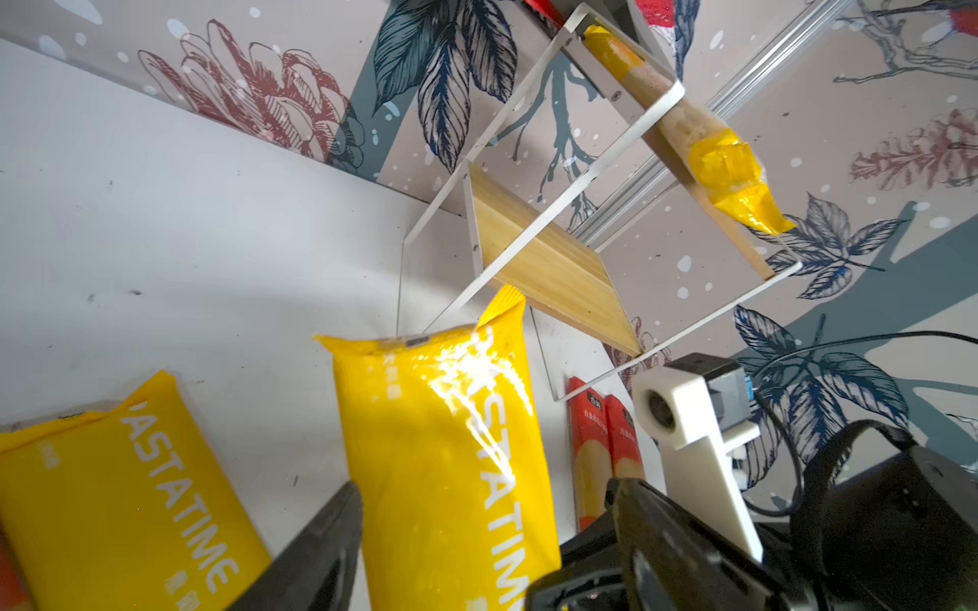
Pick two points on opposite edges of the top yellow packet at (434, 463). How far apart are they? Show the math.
Physical size ≈ 8.1 cm
Edge pixels: (353, 480), (541, 442)
Size in pixels = sqrt((541 - 353)^2 + (480 - 442)^2) = 192 px
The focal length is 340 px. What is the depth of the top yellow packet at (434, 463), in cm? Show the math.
Distance = focal length * physical size / size in pixels = 340 * 8.1 / 192 = 14.3 cm
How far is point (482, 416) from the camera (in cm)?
14.6
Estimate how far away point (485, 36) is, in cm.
51.7
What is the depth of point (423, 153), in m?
0.624
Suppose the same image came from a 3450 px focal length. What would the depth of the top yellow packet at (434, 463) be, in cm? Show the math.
Distance = focal length * physical size / size in pixels = 3450 * 8.1 / 192 = 145.5 cm
